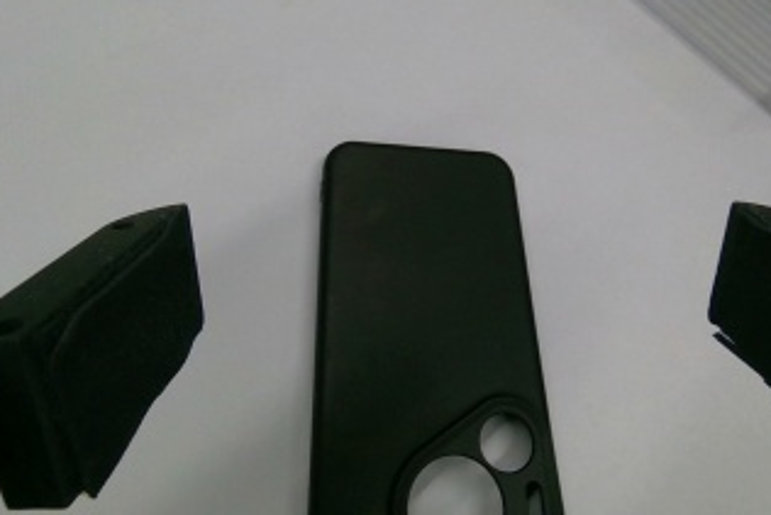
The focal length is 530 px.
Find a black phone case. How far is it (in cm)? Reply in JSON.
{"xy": [428, 362], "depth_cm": 17.7}
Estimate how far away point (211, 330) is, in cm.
17.7
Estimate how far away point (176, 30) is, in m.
0.233
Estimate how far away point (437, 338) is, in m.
0.182
